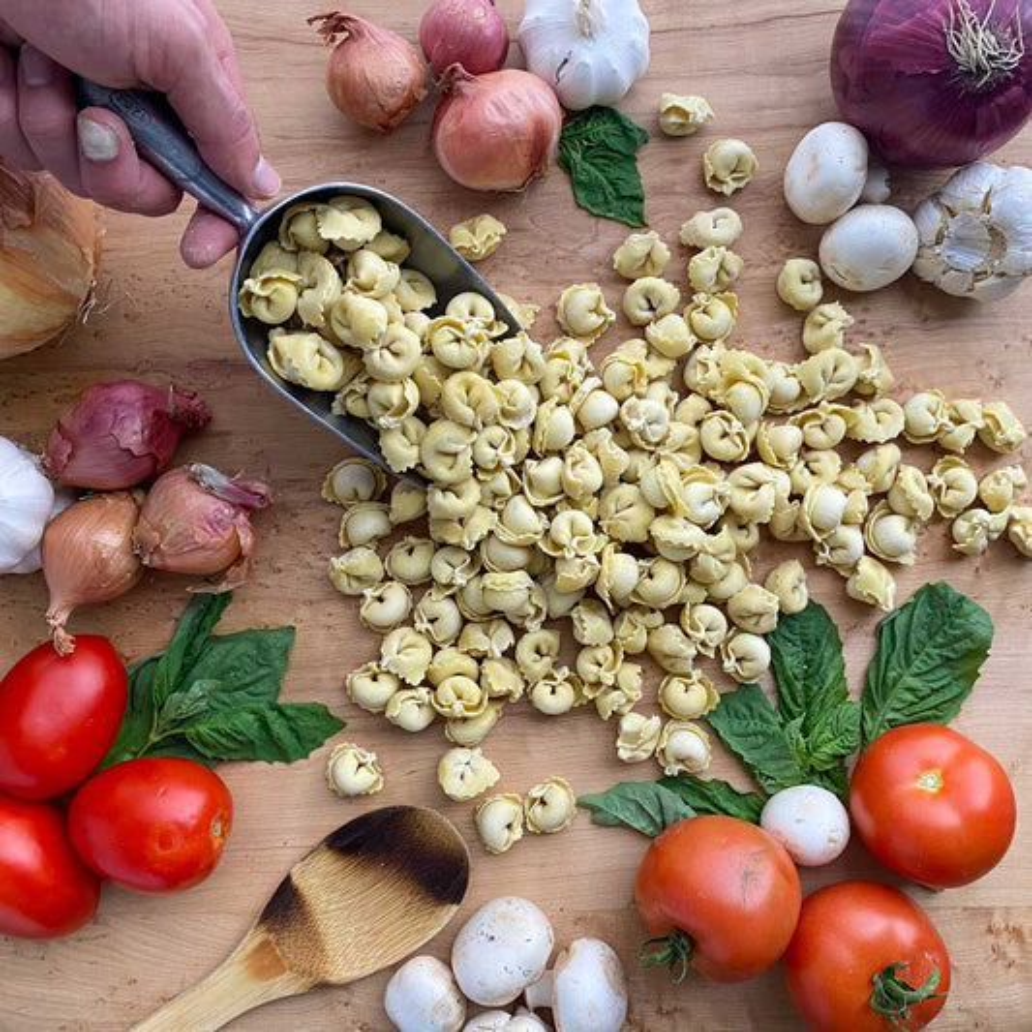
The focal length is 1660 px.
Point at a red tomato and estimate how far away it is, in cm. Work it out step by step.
Location: (932, 804)
Opposite edges: (864, 752), (1001, 858)
Apparent size = sqrt((1001 - 864)^2 + (858 - 752)^2) = 173 px
True size: about 6.4 cm
Depth = focal length * true size / apparent size = 1660 * 6.4 / 173 = 61.4 cm
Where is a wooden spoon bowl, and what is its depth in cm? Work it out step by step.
Location: (337, 918)
Opposite edges: (136, 1031), (457, 833)
Apparent size = sqrt((457 - 136)^2 + (1031 - 833)^2) = 377 px
True size: about 14.4 cm
Depth = focal length * true size / apparent size = 1660 * 14.4 / 377 = 63.4 cm
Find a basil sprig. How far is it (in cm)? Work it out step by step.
Location: (217, 698)
Opposite edges: (130, 694), (343, 723)
Apparent size = sqrt((343 - 130)^2 + (723 - 694)^2) = 215 px
True size: about 8.3 cm
Depth = focal length * true size / apparent size = 1660 * 8.3 / 215 = 64.1 cm
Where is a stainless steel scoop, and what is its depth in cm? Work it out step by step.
Location: (264, 227)
Opposite edges: (82, 80), (423, 483)
Apparent size = sqrt((423 - 82)^2 + (483 - 80)^2) = 528 px
True size: about 18.5 cm
Depth = focal length * true size / apparent size = 1660 * 18.5 / 528 = 58.2 cm
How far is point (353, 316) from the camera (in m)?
0.59
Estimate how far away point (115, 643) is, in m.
0.65
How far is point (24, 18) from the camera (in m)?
0.51
